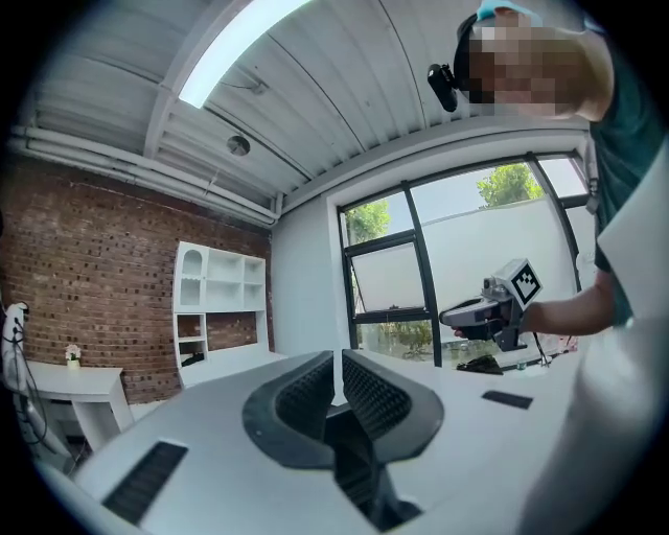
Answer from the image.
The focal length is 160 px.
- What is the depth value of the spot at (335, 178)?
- The spot at (335, 178) has a depth from the camera of 5.7 feet.
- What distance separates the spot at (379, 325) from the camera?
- The spot at (379, 325) sits 5.7 feet from the camera.
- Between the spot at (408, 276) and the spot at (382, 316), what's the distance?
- The distance from the spot at (408, 276) to the spot at (382, 316) is 1.7 feet.
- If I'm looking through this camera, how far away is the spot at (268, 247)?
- From the lens, the spot at (268, 247) is about 7.8 feet away.
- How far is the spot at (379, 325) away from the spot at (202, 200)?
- The vector from the spot at (379, 325) to the spot at (202, 200) has a length of 8.4 feet.
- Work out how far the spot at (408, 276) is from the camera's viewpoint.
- From the viewpoint of this photo, the spot at (408, 276) is 5.3 feet away.
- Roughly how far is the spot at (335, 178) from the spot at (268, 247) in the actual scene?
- The Euclidean distance from the spot at (335, 178) to the spot at (268, 247) measures 4.8 feet.
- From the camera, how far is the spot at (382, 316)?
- The distance from the camera to the spot at (382, 316) is 5.4 feet.
